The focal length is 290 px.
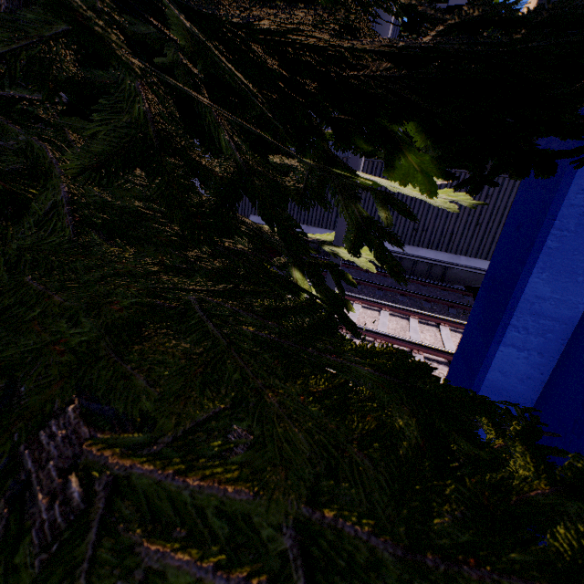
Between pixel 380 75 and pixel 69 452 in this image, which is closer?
pixel 69 452

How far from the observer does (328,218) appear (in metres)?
10.1

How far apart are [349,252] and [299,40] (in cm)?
103

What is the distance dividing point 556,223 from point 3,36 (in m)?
3.52

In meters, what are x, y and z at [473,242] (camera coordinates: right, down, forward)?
(5.48, -1.50, 8.84)

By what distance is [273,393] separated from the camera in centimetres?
66

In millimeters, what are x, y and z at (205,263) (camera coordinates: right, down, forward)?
(-431, -144, 1459)

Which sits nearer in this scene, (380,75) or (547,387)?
(380,75)

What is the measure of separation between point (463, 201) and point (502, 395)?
1904mm

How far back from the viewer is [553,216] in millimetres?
2316

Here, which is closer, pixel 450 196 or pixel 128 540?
pixel 128 540

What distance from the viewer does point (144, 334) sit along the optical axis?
75 centimetres

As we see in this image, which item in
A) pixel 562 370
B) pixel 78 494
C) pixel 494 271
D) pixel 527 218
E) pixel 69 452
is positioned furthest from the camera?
pixel 494 271

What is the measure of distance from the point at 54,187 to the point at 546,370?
3.83 m

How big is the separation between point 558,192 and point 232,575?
3.10m

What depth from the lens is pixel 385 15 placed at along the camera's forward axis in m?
3.54

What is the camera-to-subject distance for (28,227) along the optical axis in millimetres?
1152

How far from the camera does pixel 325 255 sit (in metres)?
10.4

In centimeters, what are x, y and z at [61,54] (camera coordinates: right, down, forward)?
(-107, -111, 136)

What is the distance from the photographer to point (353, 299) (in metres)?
8.52

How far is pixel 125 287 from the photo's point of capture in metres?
0.94

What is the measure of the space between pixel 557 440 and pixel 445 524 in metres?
2.75

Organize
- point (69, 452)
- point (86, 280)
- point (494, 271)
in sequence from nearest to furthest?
point (69, 452), point (86, 280), point (494, 271)
